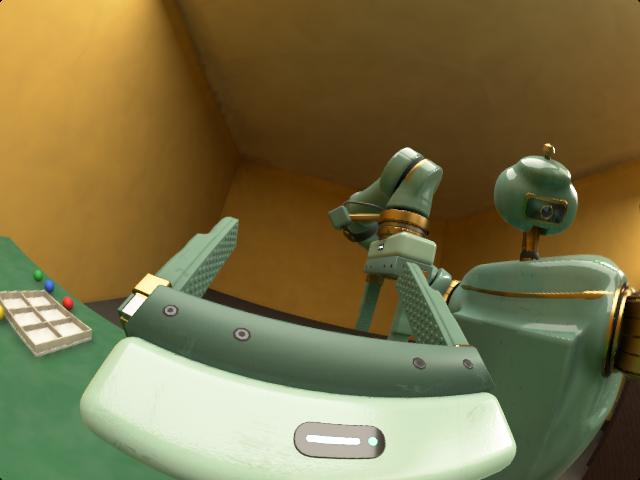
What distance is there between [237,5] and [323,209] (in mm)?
4342

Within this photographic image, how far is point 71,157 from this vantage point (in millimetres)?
1067

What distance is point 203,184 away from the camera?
3.793m

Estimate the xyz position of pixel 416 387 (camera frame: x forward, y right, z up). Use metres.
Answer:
(0.052, 0.026, -0.039)

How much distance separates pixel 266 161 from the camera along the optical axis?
5.173 metres

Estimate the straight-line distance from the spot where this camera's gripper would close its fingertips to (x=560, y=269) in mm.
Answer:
334

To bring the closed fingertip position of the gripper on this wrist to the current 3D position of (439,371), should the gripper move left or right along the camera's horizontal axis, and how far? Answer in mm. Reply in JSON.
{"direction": "right", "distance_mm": 34}

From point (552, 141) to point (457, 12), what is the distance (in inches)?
75.40

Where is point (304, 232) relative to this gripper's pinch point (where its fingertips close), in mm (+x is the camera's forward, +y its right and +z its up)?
(5109, -341, 174)

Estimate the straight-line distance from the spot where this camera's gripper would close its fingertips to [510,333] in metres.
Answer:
0.326

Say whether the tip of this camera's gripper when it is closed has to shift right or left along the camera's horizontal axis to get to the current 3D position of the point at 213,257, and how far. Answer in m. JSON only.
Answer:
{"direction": "left", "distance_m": 0.054}

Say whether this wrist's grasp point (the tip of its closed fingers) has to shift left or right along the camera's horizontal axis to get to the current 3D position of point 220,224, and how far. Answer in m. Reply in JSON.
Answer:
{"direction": "left", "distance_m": 0.058}

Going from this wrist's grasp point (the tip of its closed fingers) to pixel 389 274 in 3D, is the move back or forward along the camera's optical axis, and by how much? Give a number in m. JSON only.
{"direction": "forward", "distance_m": 0.093}

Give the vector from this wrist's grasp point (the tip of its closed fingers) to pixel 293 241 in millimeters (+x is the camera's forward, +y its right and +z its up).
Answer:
(5062, -579, -23)

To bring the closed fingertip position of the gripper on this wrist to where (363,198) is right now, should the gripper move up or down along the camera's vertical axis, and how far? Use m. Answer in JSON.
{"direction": "up", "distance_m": 0.083}

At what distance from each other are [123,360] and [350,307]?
540.1cm

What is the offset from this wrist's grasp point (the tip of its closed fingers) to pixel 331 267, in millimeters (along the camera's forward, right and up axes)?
(5084, 251, -593)

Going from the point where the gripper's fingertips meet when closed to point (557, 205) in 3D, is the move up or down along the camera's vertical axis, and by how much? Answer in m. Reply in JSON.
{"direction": "up", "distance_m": 0.061}

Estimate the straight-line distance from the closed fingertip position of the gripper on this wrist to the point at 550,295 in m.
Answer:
0.329

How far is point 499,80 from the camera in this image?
1446mm
